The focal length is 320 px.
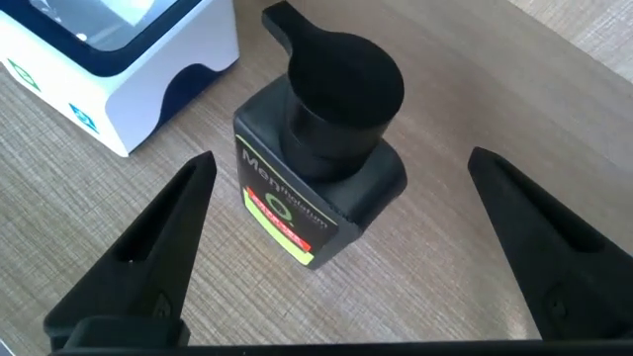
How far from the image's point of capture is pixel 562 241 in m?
0.08

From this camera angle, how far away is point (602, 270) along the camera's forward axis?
70 mm

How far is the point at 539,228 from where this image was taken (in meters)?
0.08

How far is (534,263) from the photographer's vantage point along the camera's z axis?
86 mm

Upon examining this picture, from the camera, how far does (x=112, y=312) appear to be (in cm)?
6.3

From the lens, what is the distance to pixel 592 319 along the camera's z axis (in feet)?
0.22

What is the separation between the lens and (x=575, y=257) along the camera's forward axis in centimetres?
7.4

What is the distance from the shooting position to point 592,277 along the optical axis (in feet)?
0.23
